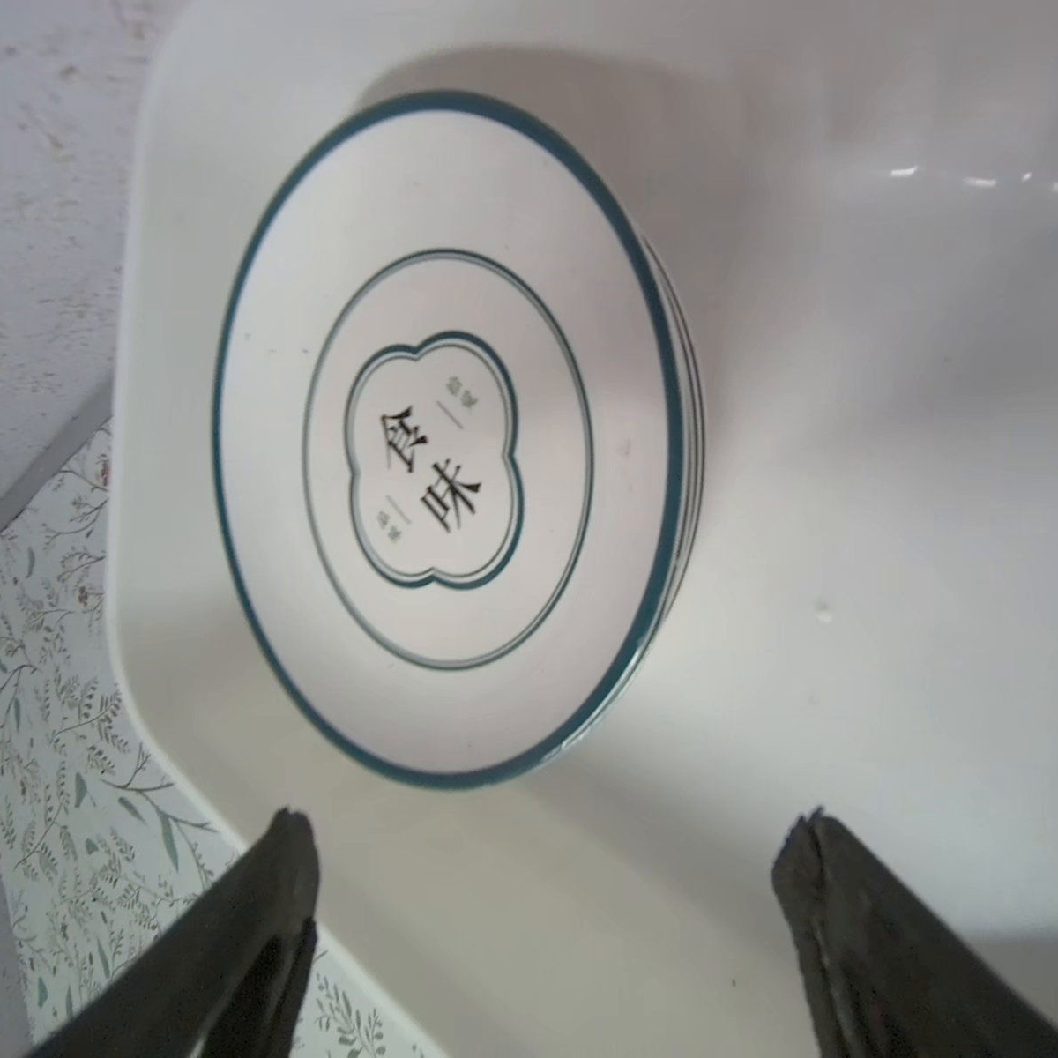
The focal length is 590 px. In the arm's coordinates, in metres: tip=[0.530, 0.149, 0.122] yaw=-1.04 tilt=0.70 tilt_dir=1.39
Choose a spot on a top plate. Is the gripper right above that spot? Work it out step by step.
Top plate: at (444, 440)
Going straight down, the gripper lands at: (736, 693)
Offset right in the image: about -0.076 m
Offset up in the image: about 0.070 m
Image right, in the arm's axes = (cos(yaw), sin(yaw)) = (cos(-1.04), sin(-1.04)) = (0.506, -0.862)
Image up, in the arm's axes = (-sin(yaw), cos(yaw)) = (0.862, 0.506)
Move = offset right * image right + offset up * image up = -0.076 * (0.506, -0.862) + 0.070 * (0.862, 0.506) = (0.022, 0.101) m
Goal = tip + move = (0.530, 0.149) + (0.022, 0.101) = (0.552, 0.250) m
Length of the move = sqrt(0.022^2 + 0.101^2) = 0.103 m
Lined up (within 0.02 m)? 0.103 >= 0.02, so no
